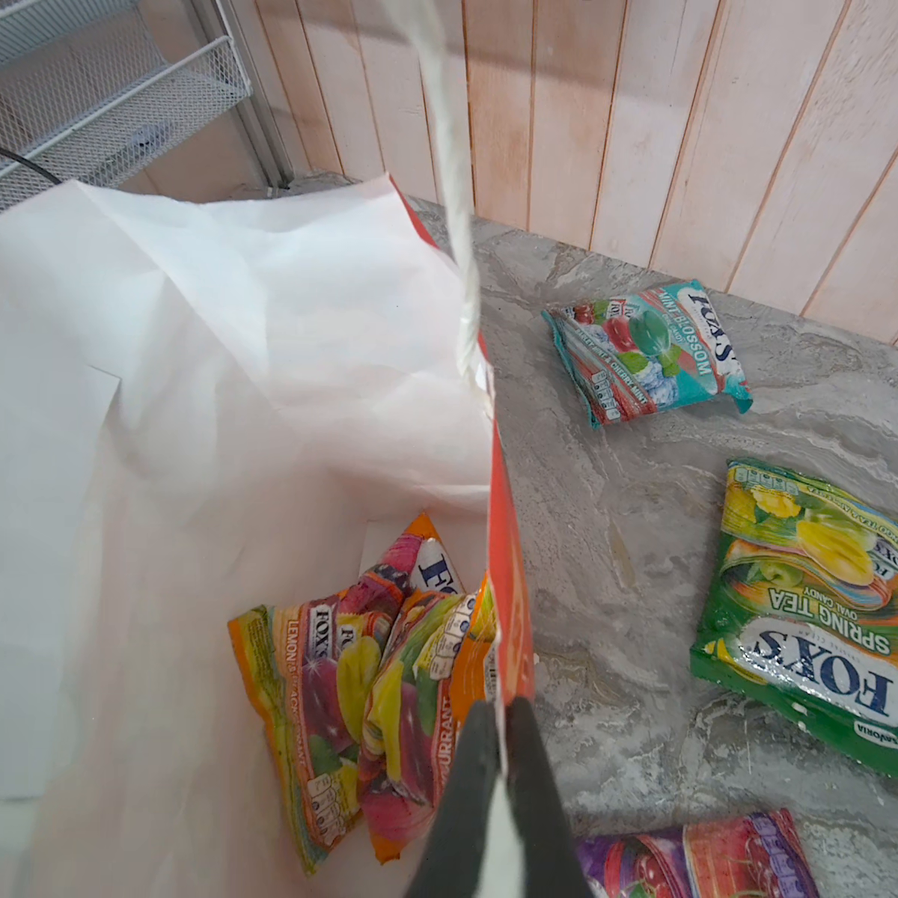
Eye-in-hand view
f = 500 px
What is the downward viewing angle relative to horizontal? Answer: 58°.
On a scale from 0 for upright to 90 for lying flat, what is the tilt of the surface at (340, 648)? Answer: 66°.
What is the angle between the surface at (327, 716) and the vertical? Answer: 60°.
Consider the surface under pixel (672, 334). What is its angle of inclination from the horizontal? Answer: 4°.
